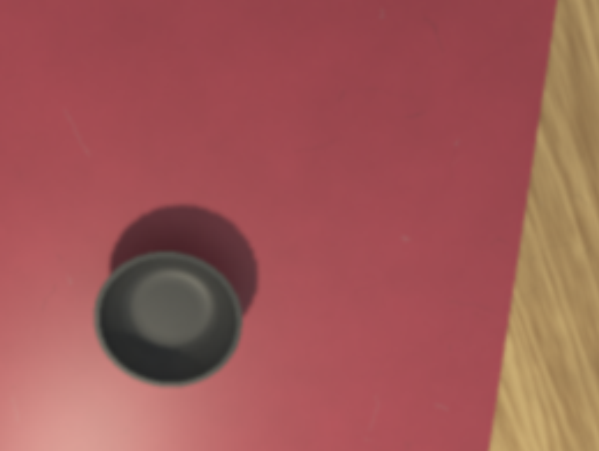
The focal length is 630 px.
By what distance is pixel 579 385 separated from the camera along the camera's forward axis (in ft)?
1.272

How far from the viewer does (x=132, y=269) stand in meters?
0.322

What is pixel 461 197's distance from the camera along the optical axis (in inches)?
13.59

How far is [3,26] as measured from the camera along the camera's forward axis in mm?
291
